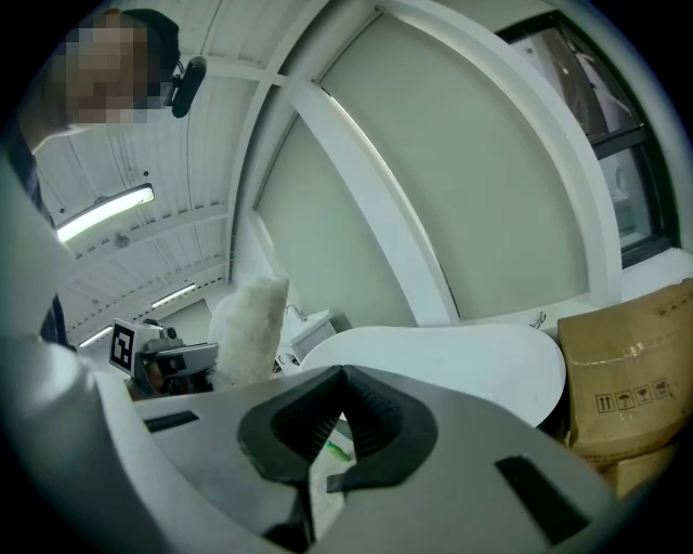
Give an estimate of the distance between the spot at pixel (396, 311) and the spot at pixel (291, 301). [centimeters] 140.7 centimeters.
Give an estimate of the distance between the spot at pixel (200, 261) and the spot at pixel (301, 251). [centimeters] 297.5 centimeters.
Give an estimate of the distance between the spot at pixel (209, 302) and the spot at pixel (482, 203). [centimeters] 588.1 centimeters.
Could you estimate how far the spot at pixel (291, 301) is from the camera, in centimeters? 205.4 centimeters.
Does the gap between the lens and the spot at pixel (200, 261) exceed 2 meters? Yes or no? Yes.
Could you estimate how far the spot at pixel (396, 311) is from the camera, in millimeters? 1155 millimeters.
